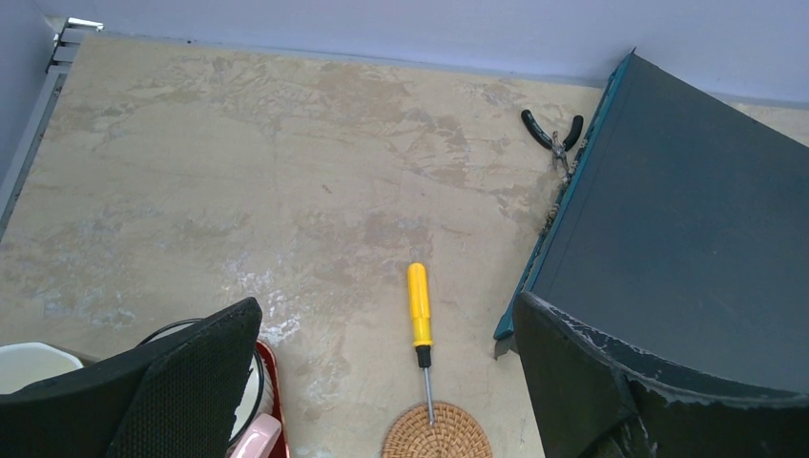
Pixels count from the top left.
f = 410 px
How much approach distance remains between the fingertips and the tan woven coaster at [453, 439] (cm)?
2.5 centimeters.
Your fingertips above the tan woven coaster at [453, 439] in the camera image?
Yes.
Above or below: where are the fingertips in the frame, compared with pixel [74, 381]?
Above.
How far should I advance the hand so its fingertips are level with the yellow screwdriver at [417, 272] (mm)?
161 millimeters.
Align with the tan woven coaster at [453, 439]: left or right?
Right.
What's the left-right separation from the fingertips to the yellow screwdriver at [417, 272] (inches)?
0.6 inches to the right.
